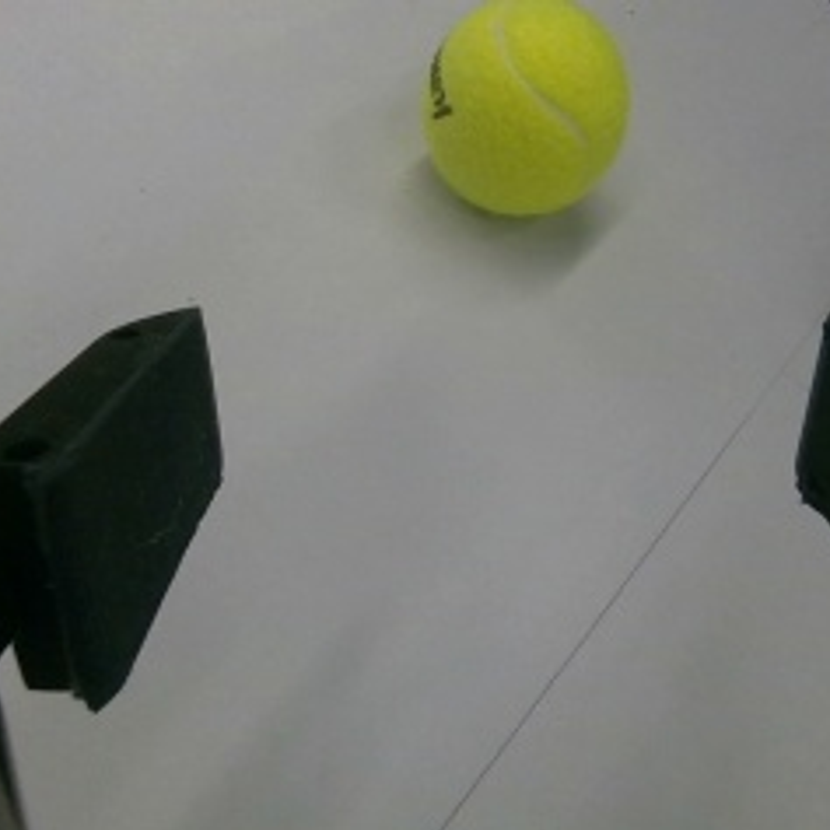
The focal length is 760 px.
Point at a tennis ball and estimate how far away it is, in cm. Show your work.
Position in the image: (527, 103)
Edge pixels: (425, 108), (628, 108)
Apparent span = 628 − 425 = 203 px
Actual span ≈ 6.2 cm
Depth = focal length × actual span ÷ apparent span = 760 × 6.2 ÷ 203 = 23.2 cm
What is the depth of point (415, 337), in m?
0.231
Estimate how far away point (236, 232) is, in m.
0.237
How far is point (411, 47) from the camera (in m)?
0.305
